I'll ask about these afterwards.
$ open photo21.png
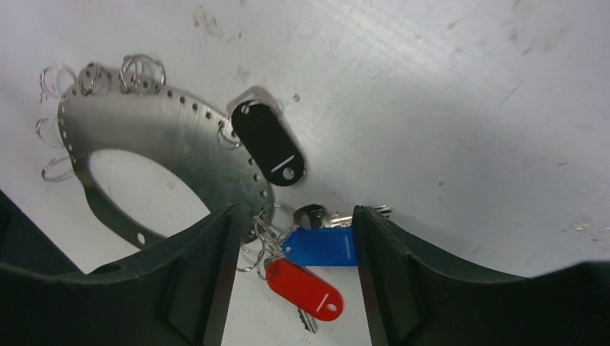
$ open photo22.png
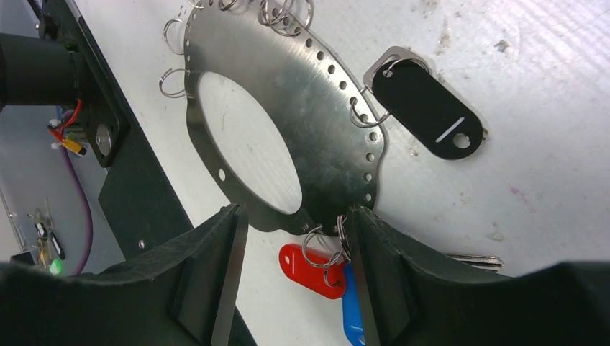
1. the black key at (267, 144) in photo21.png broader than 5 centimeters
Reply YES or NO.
NO
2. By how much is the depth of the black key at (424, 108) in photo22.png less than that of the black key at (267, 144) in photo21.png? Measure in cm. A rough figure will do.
4 centimeters
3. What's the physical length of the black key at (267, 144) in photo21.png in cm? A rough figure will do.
about 5 centimeters
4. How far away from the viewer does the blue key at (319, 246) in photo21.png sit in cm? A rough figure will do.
about 17 centimeters
